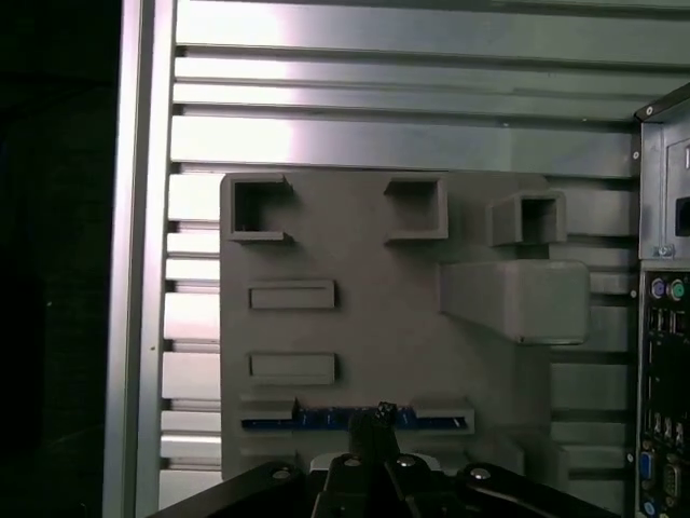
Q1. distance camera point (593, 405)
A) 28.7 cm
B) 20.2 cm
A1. A)

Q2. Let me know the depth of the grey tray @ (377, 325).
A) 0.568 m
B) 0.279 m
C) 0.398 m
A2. B)

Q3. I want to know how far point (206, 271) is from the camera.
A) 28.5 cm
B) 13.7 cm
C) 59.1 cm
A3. A)

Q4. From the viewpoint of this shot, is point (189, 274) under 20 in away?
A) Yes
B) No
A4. A)

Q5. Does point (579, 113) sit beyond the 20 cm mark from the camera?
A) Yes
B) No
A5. A)

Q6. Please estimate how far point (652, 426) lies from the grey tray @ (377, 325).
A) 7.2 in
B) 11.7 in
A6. A)

